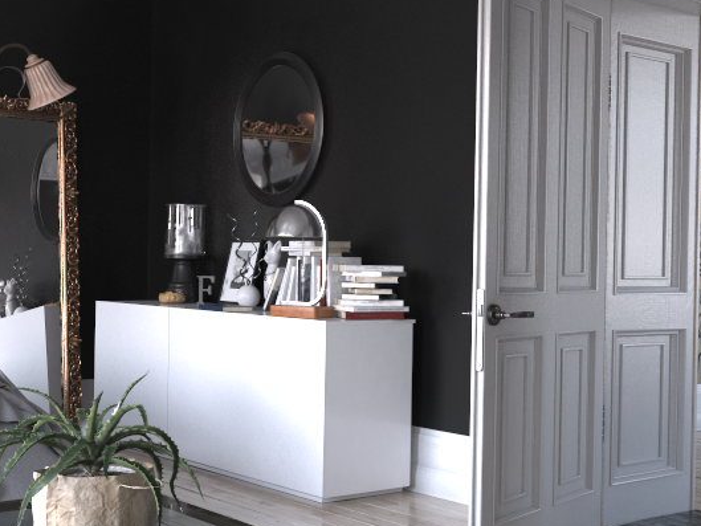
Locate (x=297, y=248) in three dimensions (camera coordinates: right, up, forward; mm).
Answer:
(-283, 78, 6274)

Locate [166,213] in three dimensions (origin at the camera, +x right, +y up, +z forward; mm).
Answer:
(-1173, 313, 7492)

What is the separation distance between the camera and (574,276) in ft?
16.0

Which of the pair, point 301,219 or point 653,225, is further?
point 301,219

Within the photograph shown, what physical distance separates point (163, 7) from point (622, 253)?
4189 mm

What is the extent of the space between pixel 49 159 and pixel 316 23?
215 cm

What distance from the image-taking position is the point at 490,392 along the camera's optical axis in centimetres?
430

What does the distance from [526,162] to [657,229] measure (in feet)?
3.94

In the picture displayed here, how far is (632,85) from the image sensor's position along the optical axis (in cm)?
532

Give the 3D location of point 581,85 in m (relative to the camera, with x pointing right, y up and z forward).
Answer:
(0.97, 0.74, 4.91)

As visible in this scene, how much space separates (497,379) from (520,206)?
0.67 metres

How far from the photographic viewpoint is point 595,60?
5007 millimetres

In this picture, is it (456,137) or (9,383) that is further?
(456,137)

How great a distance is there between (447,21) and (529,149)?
5.17 feet

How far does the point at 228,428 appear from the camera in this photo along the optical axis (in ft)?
20.4

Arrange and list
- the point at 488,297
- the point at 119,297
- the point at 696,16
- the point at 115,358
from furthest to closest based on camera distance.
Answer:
1. the point at 119,297
2. the point at 115,358
3. the point at 696,16
4. the point at 488,297

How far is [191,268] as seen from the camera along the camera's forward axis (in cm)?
749

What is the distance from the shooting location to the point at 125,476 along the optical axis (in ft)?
7.50

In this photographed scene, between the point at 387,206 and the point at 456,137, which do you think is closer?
the point at 456,137

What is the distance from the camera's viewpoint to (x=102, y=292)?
806 centimetres

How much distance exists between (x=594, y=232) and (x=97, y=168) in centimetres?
412

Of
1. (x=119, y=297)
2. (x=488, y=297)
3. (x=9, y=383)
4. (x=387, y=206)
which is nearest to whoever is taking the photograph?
(x=488, y=297)

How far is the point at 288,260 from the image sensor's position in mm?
6346
